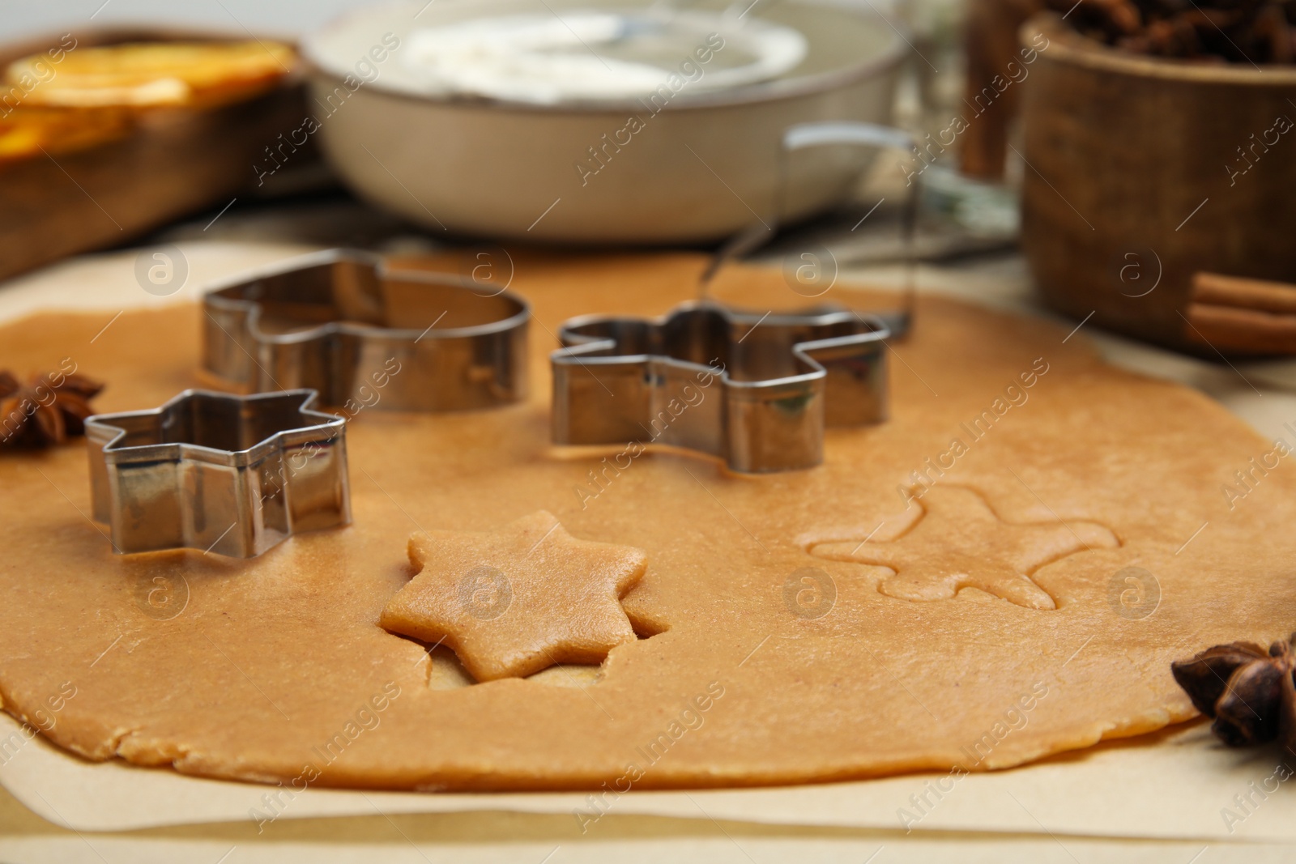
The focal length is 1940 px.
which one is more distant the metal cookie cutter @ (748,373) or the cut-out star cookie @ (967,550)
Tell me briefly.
The metal cookie cutter is further.

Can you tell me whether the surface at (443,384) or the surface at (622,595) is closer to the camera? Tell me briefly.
Going with the surface at (622,595).

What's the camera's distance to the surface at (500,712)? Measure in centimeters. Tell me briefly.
29.4 cm.

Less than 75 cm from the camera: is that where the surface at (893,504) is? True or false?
true

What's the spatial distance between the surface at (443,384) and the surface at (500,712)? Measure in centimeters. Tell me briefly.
I get 11.1 cm.

